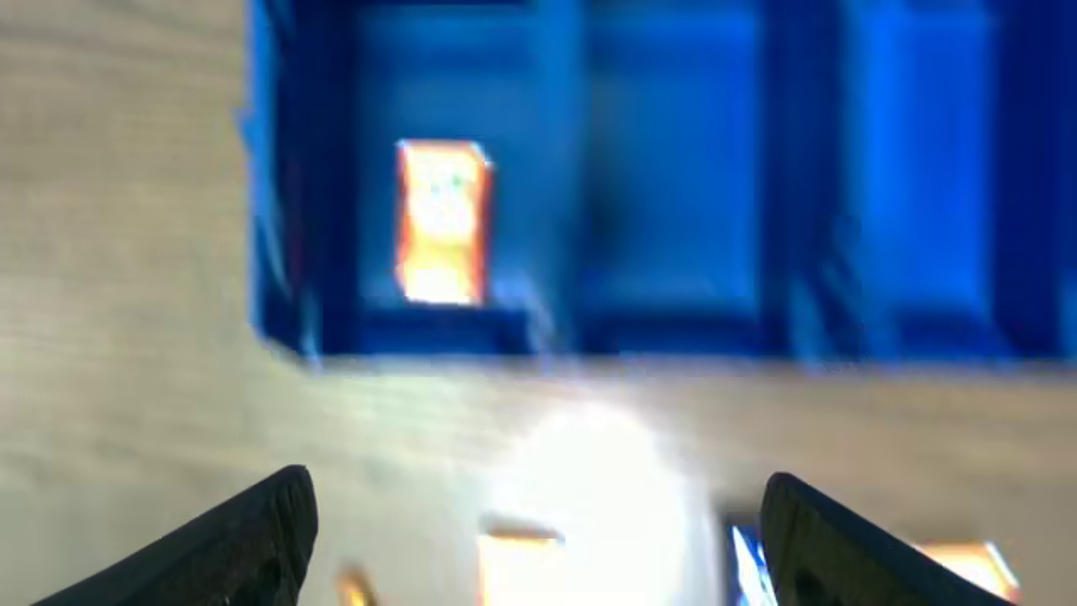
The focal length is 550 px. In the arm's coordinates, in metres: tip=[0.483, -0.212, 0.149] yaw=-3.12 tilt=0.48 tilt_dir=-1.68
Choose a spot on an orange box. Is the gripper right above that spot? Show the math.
Orange box: pixel (446, 170)
Going straight down, the gripper lands at: (526, 387)
Offset right in the image ≈ -0.035 m
Offset up in the image ≈ 0.094 m
Image right, in the arm's axes = (cos(yaw), sin(yaw)) = (cos(-3.12), sin(-3.12)) = (-1.000, -0.022)
Image up, in the arm's axes = (-sin(yaw), cos(yaw)) = (0.022, -1.000)
Move = offset right × image right + offset up × image up = -0.035 × (-1.000, -0.022) + 0.094 × (0.022, -1.000) = (0.037, -0.093) m
Goal = tip + move = (0.483, -0.212) + (0.037, -0.093) = (0.520, -0.305) m
Distance to move = √(0.037² + (-0.093)²) = 0.100 m
Lined up (within 0.02 m)? 0.100 ≥ 0.02, so no
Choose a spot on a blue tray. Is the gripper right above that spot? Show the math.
Blue tray: pixel (786, 187)
Going straight down, the gripper lands at: (526, 387)
Offset right in the image ≈ 0.110 m
Offset up in the image ≈ 0.088 m
Image right, in the arm's axes = (cos(yaw), sin(yaw)) = (cos(-3.12), sin(-3.12)) = (-1.000, -0.022)
Image up, in the arm's axes = (-sin(yaw), cos(yaw)) = (0.022, -1.000)
Move = offset right × image right + offset up × image up = 0.110 × (-1.000, -0.022) + 0.088 × (0.022, -1.000) = (-0.108, -0.090) m
Goal = tip + move = (0.483, -0.212) + (-0.108, -0.090) = (0.375, -0.302) m
Distance to move = √((-0.108)² + (-0.090)²) = 0.141 m
Lined up (within 0.02 m)? 0.141 ≥ 0.02, so no
